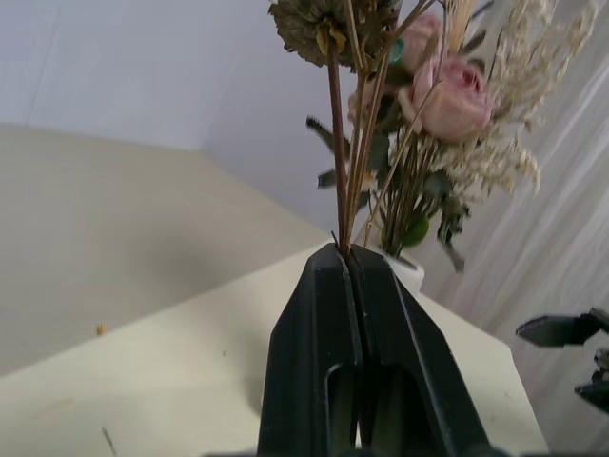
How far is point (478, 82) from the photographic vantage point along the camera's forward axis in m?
0.194

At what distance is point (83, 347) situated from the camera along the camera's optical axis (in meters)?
0.249

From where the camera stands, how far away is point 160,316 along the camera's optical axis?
316 mm

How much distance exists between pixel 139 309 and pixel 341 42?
0.288 m

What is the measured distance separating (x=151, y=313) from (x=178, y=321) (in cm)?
2.3

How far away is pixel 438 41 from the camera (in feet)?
0.654

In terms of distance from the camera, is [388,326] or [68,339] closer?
[388,326]

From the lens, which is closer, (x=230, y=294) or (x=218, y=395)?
(x=218, y=395)

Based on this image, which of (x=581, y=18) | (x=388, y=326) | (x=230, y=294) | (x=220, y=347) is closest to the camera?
(x=388, y=326)

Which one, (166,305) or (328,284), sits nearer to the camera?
(328,284)

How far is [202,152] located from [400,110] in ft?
2.449

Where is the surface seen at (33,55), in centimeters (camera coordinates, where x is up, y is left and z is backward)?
(22.9, 35.5, -48.6)

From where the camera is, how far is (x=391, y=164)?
0.800 feet

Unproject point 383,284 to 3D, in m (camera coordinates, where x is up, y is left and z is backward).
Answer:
(-0.011, -0.016, -0.074)

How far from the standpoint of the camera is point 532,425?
1.521ft

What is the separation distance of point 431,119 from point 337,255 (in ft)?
0.465

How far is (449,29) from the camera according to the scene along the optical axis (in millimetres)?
205

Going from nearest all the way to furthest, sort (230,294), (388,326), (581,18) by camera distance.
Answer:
(388,326) → (581,18) → (230,294)

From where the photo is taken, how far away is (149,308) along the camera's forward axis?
0.319 metres

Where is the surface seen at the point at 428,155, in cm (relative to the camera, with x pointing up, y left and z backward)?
(4.6, -7.6, -22.9)

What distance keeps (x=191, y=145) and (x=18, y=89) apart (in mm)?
380

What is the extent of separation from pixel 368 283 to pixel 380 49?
0.058 m

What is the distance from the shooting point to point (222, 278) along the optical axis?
42.2 cm
